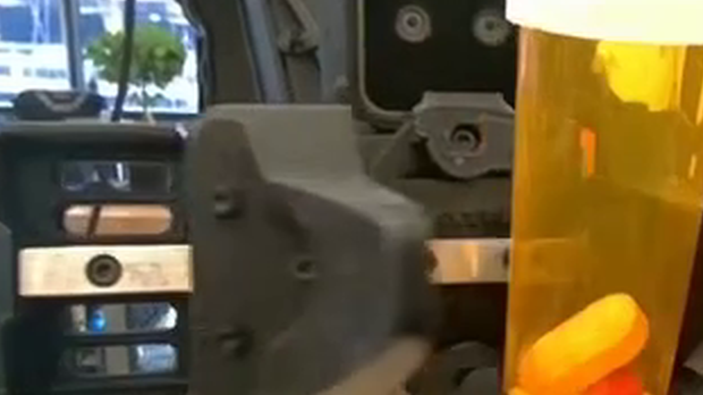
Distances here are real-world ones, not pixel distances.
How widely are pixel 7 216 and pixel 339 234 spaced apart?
0.080 m

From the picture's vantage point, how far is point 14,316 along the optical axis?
154 mm

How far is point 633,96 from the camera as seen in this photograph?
74 millimetres

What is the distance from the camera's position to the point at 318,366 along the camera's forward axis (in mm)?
116

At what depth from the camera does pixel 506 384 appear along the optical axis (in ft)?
0.318

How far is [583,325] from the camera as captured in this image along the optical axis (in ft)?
0.276

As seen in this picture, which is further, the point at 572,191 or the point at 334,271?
the point at 334,271

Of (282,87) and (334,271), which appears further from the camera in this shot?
(282,87)

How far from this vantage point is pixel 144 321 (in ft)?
0.545

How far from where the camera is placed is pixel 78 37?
4.314 meters

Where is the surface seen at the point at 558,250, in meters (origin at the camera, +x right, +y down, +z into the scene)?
(0.024, 0.006, 0.084)

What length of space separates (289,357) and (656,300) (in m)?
0.068

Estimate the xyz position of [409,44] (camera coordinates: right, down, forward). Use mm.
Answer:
(15, -37, 187)

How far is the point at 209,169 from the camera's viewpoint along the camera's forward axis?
14.5 centimetres

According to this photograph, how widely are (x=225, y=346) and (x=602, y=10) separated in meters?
0.096

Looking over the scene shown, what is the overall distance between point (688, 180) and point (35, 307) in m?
0.128

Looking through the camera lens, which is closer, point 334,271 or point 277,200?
point 334,271

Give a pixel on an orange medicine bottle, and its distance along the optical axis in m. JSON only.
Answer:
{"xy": [615, 225], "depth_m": 0.080}
